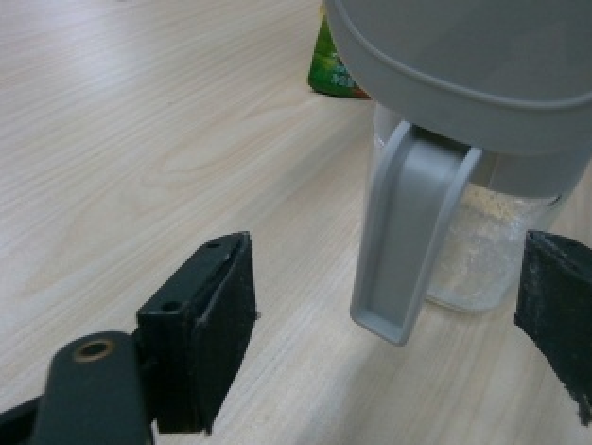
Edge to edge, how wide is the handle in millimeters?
approx. 22 mm
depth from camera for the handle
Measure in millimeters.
approx. 104 mm
